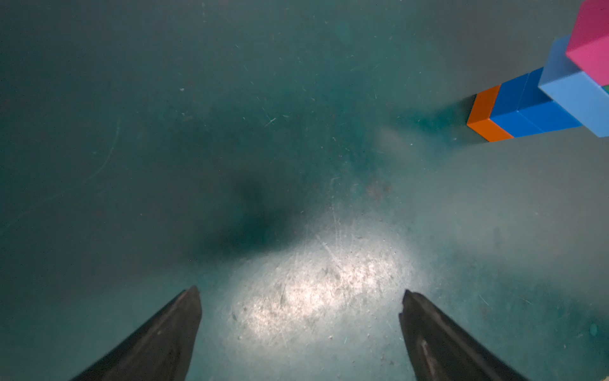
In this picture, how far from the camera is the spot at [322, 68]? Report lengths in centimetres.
15.9
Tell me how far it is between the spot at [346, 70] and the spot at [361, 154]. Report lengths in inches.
2.4
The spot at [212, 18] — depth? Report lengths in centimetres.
14.2
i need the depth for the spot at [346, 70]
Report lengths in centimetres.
16.3
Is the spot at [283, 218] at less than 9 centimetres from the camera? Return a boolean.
false
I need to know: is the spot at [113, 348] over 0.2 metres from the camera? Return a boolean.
false
